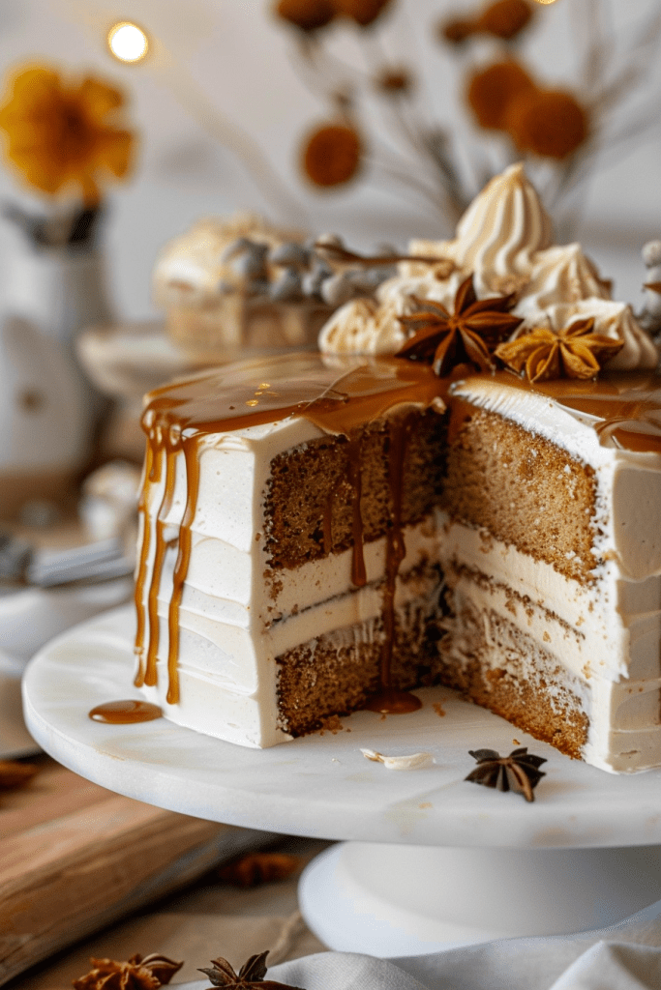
What's the 3D distance the star anise @ (x=560, y=352) to the caramel drip @ (x=391, y=570)? Use centimetres.
=> 8.3 centimeters
From the image, estimate how long the caramel drip @ (x=391, y=570) really is. Use centimetres.
=> 8.8 centimeters
the orange pom pom flower @ (x=547, y=123) how wide
Use centimetres.
=> 3.3 centimeters
Find the distance between the caramel drip @ (x=391, y=570) and the camera. Use centimetres.
=> 50.5 centimeters
what length is the star anise @ (x=560, y=352)
Use centimetres.
=> 3.6 centimeters
